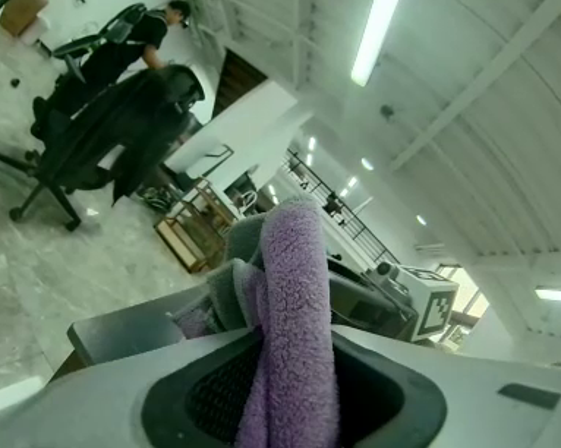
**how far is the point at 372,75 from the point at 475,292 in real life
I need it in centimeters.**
608.1 centimeters

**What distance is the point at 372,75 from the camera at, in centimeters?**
214.5 centimeters

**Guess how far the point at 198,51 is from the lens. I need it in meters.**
4.066 meters

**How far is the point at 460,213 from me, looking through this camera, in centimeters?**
250.7 centimeters

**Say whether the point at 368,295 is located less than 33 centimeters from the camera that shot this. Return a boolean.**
true

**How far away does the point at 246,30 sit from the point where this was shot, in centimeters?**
315.7 centimeters

